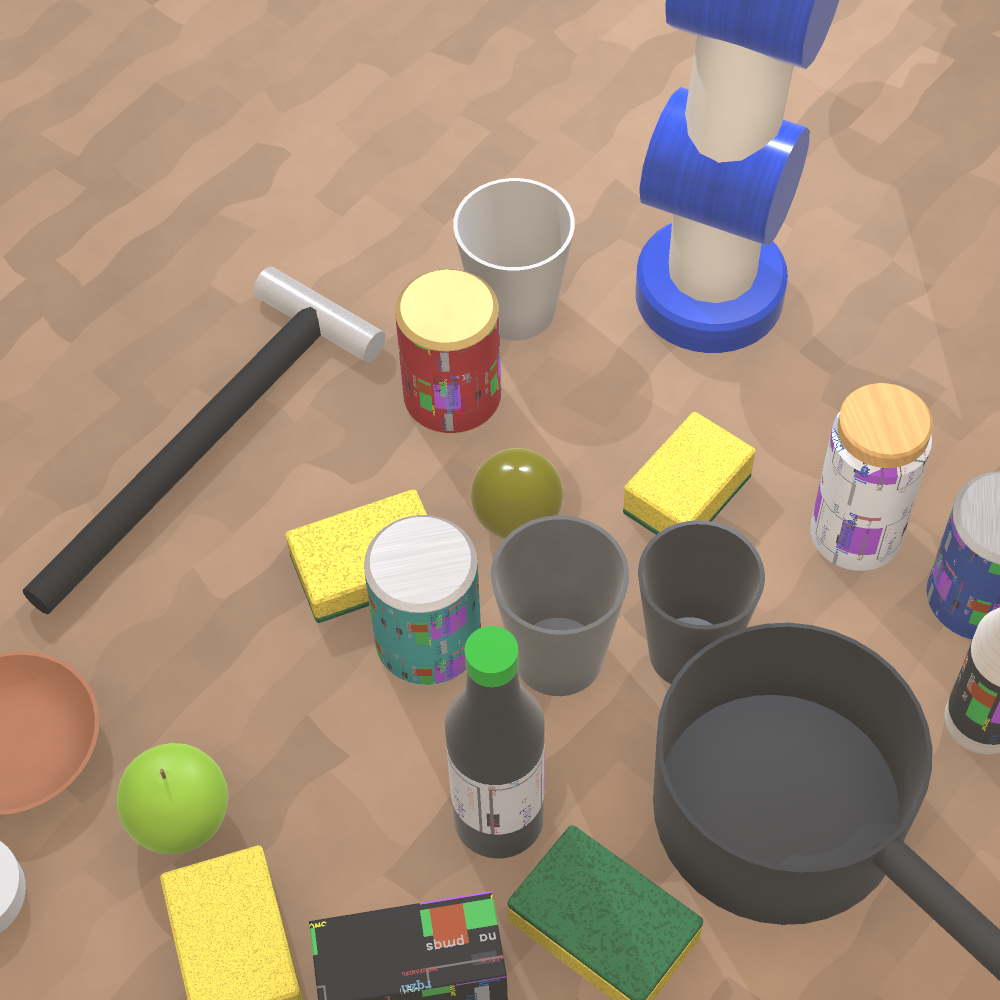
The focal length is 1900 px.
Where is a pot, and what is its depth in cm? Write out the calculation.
Pixel: (800, 781)
Endpoints: (811, 921), (876, 653)
Apparent span = √((876 - 811)² + (921 - 653)²) = 276 px
Physical span ≈ 17.4 cm
Depth = focal length × physical span / apparent span = 1900 × 17.4 / 276 = 119.8 cm
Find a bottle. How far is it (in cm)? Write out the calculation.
Pixel: (495, 750)
Endpoints: (446, 742), (544, 742)
Apparent span = 544 - 446 = 98 px
Physical span ≈ 5.8 cm
Depth = focal length × physical span / apparent span = 1900 × 5.8 / 98 = 112.4 cm
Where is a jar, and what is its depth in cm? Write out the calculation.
Pixel: (871, 476)
Endpoints: (824, 465), (918, 488)
Apparent span = √((918 - 824)² + (488 - 465)²) = 97 px
Physical span ≈ 6.4 cm
Depth = focal length × physical span / apparent span = 1900 × 6.4 / 97 = 125.4 cm
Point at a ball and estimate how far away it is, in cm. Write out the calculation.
Pixel: (515, 490)
Endpoints: (472, 508), (557, 471)
Apparent span = √((557 - 472)² + (508 - 471)²) = 93 px
Physical span ≈ 6.5 cm
Depth = focal length × physical span / apparent span = 1900 × 6.5 / 93 = 132.8 cm
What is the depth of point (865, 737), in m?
1.279
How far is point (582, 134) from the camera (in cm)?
158.7
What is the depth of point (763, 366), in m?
1.454
